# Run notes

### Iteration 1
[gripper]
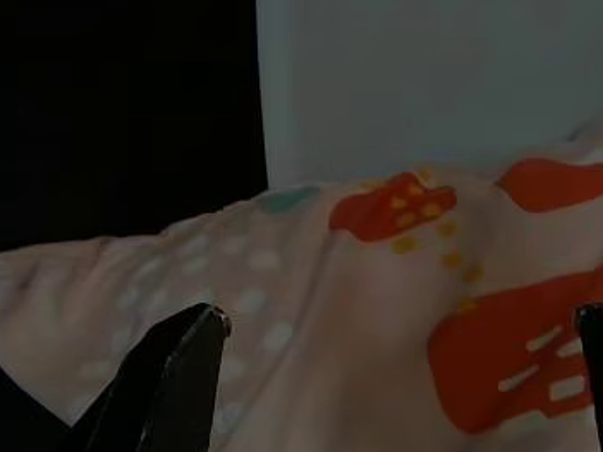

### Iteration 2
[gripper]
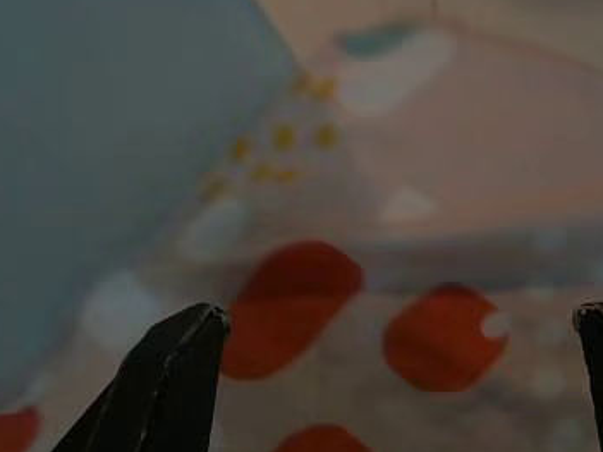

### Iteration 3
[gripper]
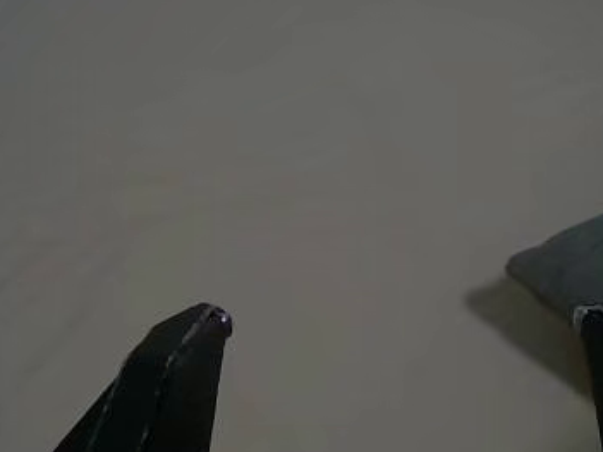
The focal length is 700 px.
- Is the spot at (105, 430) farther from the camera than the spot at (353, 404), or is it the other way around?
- The spot at (353, 404).
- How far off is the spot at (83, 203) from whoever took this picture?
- 0.493 m.
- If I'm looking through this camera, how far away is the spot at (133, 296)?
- 0.443 m.
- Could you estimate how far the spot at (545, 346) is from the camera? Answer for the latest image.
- 0.395 m.
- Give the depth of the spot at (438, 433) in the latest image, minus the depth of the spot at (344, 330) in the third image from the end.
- 0.060 m.
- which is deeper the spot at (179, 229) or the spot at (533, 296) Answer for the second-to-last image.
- The spot at (179, 229).
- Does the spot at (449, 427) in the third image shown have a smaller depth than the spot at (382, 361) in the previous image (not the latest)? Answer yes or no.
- No.
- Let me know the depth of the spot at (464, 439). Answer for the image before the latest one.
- 0.270 m.
